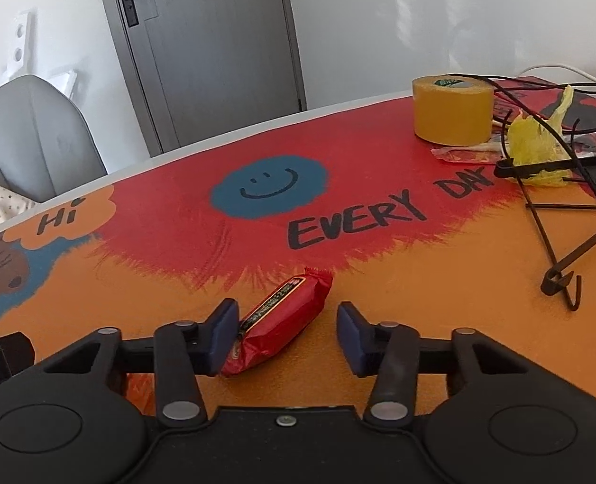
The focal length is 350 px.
What depth does the camera see the point at (206,86) at?

Roughly 62.6 in from the viewpoint.

What depth does the camera see the point at (442,195) at?

Roughly 9.4 in from the viewpoint.

What depth does the camera see the point at (239,351) at?

Roughly 5.1 in from the viewpoint.

